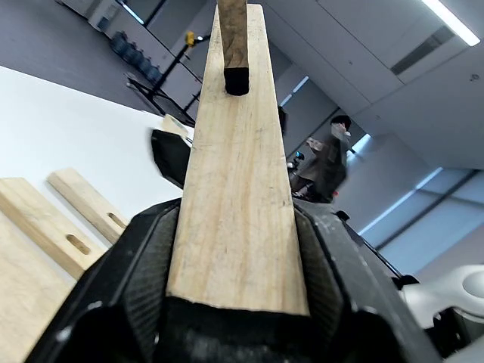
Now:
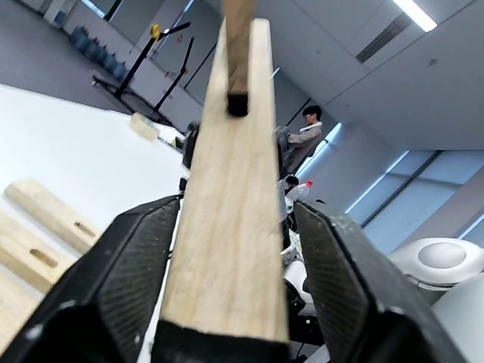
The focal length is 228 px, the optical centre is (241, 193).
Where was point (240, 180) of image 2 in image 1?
moved
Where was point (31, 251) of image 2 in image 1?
[67, 236]
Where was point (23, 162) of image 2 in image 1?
[64, 153]
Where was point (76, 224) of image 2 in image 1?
[109, 214]
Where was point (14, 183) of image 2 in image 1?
[56, 172]
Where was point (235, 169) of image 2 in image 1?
moved
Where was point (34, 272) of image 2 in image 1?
[68, 257]
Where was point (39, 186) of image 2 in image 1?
[78, 176]
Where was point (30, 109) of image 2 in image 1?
[74, 104]
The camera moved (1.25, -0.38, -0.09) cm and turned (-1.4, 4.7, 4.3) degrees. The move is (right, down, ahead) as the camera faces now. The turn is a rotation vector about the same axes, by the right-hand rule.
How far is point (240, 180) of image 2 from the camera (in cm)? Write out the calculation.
Same point in image 1: it moved, so can't triangulate
Estimated depth ~ 9.9 cm
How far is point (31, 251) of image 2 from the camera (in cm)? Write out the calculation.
Same point in image 1: (67, 236)
Lens distortion: small
Without the rotation = (67, 236) rotated by (1.4, -4.7, -4.3) degrees = (40, 247)
Parallax in x = 40 - 31 = 9 px, too small to triangulate
Estimated depth ~ 25.0 cm
